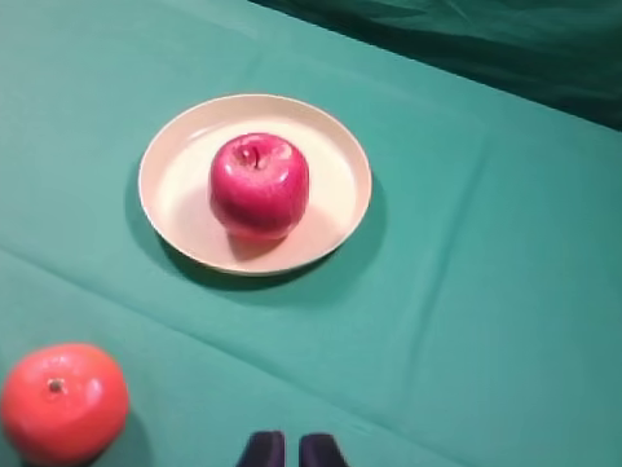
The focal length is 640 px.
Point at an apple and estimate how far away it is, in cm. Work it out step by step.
Location: (259, 185)
Endpoints: (259, 133), (259, 241)
Size in the image = 241 - 133 = 108 px
Real size ≈ 7.7 cm
Distance from the camera = focal length × real size / size in the image = 640 × 7.7 / 108 = 45.6 cm
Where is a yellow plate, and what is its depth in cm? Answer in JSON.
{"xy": [181, 145], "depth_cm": 53.7}
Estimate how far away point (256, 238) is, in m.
0.474
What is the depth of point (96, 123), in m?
0.558
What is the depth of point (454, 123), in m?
0.572
